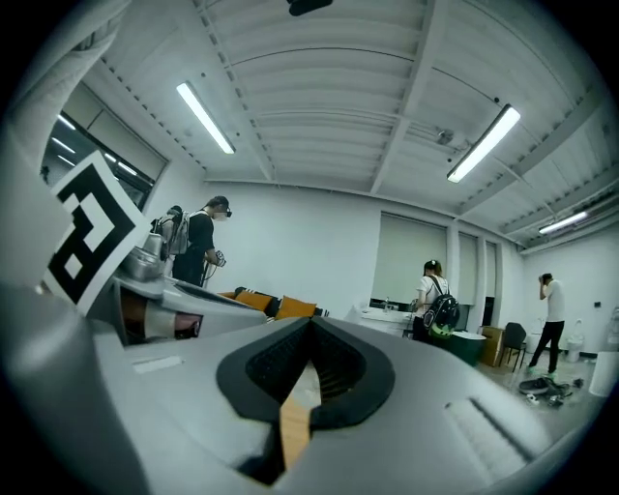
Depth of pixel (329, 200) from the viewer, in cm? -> 253.6
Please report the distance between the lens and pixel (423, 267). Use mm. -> 2166
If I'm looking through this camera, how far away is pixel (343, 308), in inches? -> 83.4
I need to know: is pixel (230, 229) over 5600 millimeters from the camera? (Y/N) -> N
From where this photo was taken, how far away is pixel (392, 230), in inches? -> 92.8
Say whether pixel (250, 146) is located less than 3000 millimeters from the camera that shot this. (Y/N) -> Y
